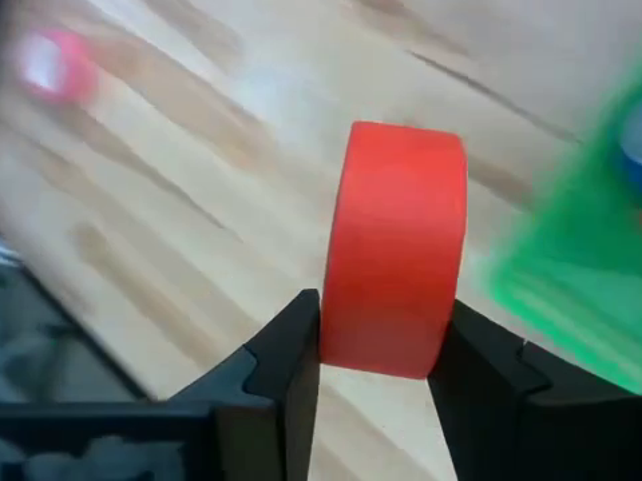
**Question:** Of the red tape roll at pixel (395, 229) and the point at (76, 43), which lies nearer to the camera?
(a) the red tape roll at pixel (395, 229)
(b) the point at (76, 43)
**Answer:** a

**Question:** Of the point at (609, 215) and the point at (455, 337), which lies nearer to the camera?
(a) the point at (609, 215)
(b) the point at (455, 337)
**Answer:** b

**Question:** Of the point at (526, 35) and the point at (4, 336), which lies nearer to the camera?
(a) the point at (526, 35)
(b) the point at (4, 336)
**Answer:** a

